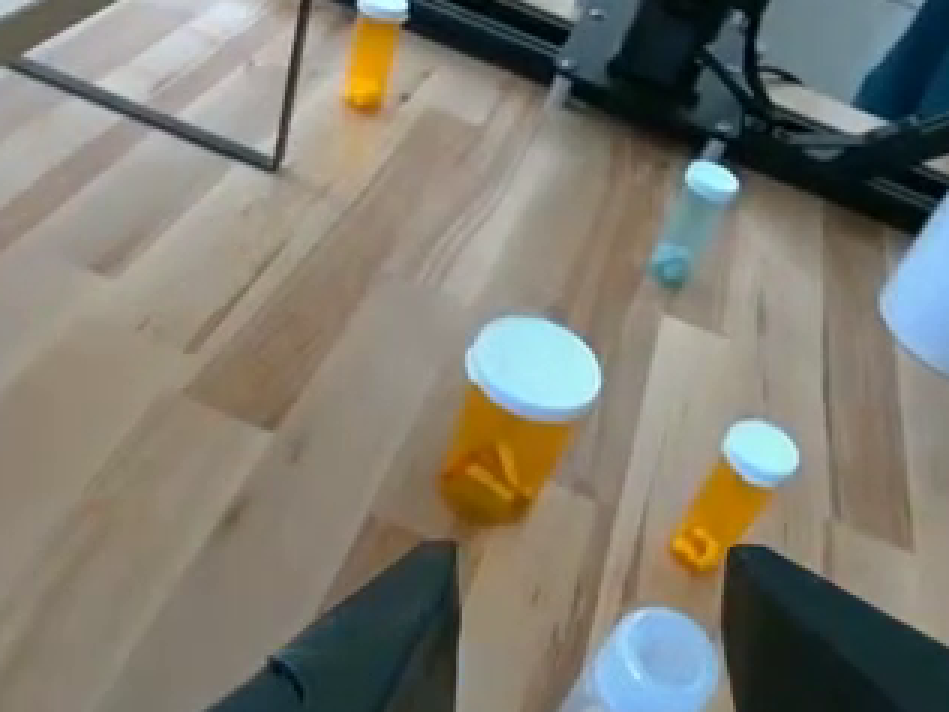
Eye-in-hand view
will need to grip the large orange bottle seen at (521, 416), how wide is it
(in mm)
39 mm
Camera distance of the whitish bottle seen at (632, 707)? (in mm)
262 mm
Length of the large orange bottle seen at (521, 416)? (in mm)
79 mm
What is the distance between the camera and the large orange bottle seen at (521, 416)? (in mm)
323 mm
